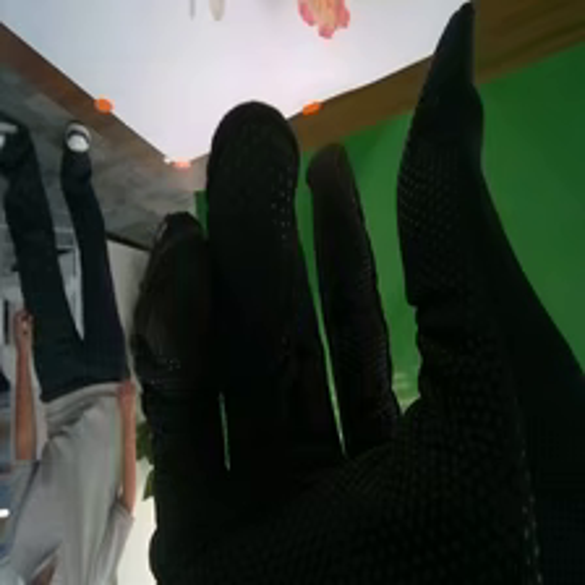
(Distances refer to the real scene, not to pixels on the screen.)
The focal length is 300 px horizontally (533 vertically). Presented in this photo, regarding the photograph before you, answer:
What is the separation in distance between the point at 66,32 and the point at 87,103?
0.175ft

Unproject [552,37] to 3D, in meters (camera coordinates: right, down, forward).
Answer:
(0.247, -0.137, 0.281)

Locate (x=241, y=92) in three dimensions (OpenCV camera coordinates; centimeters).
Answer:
(-4.9, -10.1, 26.8)

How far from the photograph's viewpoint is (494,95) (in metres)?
0.34

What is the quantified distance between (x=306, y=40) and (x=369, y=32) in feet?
0.17

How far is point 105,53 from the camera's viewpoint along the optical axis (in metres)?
0.21

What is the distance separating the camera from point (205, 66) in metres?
0.24

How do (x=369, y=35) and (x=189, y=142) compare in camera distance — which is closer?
(x=369, y=35)

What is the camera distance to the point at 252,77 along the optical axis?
256 mm

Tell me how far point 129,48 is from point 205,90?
0.201 feet

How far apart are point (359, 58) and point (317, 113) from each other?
6.2 centimetres

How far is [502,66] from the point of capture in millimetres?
302

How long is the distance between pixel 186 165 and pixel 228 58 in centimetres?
13.4

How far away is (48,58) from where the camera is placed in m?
0.20

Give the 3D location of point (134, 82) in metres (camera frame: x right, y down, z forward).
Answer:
(-0.130, -0.095, 0.236)

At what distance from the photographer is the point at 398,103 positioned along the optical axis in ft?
1.05

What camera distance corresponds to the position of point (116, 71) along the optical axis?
225mm

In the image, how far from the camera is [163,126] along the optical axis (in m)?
0.28

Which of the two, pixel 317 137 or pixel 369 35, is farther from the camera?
pixel 317 137

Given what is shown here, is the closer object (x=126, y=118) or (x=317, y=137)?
(x=126, y=118)

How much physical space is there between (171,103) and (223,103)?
4.5cm
